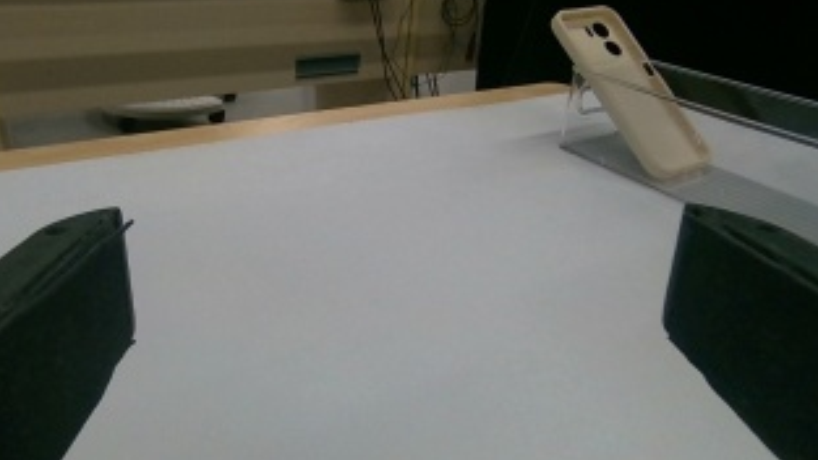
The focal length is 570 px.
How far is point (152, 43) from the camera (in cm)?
142.9
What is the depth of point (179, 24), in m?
1.437
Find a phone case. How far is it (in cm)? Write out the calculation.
Pixel: (597, 40)
Opposite edges: (575, 8), (687, 174)
Size in the image = √((687 − 575)² + (174 − 8)²) = 200 px
Physical size ≈ 17.1 cm
Distance from the camera = focal length × physical size / size in the image = 570 × 17.1 / 200 = 48.7 cm
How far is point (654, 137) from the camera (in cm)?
44.4
